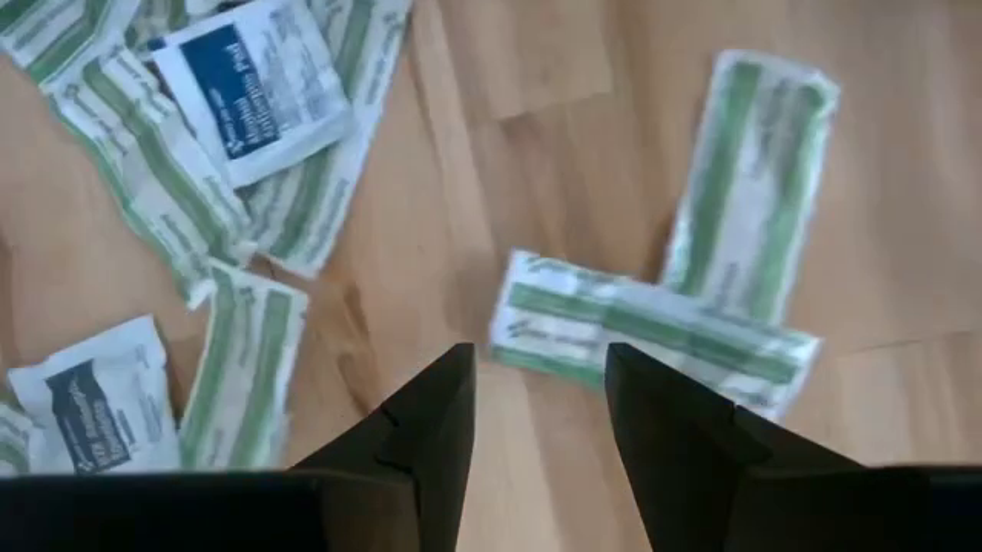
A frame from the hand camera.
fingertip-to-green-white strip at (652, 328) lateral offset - right: 3 cm
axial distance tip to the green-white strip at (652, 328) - 3 cm
